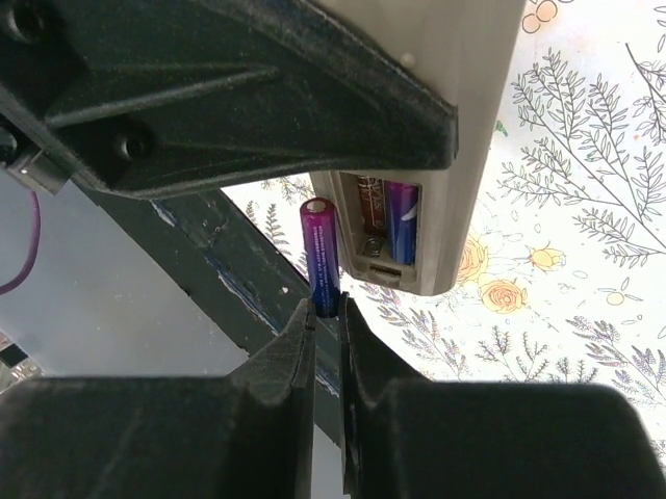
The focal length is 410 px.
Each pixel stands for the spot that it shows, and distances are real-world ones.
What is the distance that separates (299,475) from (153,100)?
0.073 metres

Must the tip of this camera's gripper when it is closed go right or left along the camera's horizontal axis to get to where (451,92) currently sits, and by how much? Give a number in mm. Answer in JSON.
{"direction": "right", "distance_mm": 23}

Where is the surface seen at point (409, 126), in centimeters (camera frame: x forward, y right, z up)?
(7.2, 1.4, 2.3)

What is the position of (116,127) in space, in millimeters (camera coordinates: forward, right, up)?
(92, -49, 29)

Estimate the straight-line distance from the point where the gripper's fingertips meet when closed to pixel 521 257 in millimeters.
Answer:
164

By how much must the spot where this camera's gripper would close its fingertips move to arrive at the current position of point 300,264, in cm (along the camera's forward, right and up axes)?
(17.8, -2.5, 1.1)

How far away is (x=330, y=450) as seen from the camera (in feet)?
1.399

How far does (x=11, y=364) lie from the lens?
0.609 m

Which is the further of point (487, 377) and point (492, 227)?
point (487, 377)

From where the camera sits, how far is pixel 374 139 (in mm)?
77

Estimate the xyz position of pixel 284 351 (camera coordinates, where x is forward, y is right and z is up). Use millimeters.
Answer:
(93, -11, -22)

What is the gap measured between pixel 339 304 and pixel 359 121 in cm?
7.3

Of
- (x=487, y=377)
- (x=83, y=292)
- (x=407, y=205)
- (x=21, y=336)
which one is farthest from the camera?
(x=21, y=336)

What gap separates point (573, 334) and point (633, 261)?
0.061 metres

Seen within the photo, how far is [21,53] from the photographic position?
0.073 metres

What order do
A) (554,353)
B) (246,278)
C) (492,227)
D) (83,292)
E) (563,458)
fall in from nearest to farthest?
(563,458) < (492,227) < (554,353) < (246,278) < (83,292)

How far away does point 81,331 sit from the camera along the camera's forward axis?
1.675 ft

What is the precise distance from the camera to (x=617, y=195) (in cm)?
22.3

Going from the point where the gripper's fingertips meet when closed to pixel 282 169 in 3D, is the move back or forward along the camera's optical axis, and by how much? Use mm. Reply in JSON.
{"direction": "back", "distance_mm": 60}

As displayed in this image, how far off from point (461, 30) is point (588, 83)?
186mm

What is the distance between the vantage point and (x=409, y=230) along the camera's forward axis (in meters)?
0.120

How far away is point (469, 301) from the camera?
0.286m

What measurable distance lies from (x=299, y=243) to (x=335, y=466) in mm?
264

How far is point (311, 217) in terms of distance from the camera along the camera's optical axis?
0.390ft

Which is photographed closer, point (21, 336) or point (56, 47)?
point (56, 47)
